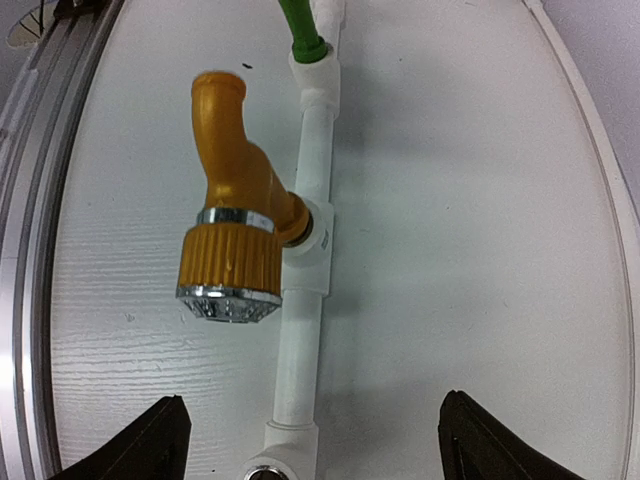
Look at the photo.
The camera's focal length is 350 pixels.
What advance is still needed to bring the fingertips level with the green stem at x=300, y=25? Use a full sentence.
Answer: The axial distance from the jaws to the green stem at x=300, y=25 is 19.3 centimeters.
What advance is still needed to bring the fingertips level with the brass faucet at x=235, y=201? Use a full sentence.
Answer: The axial distance from the jaws to the brass faucet at x=235, y=201 is 4.9 centimeters.
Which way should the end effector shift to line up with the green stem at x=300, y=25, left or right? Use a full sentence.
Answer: To grasp the green stem at x=300, y=25, the jaws have to slide left.
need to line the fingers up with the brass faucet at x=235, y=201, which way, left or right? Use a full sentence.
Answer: Relative to the gripper, the brass faucet at x=235, y=201 is on the left.
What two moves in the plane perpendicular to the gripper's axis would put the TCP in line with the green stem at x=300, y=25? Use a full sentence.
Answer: In the gripper's own frame, pointing the fingers straight at the green stem at x=300, y=25 calls for a shift of 1.0 centimeters to the left and 12.9 centimeters up.
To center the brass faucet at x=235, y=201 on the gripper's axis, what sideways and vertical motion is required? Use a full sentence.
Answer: To line the gripper up with the brass faucet at x=235, y=201 in its own frame, it should move 2.9 centimeters to the left and 4.8 centimeters up.
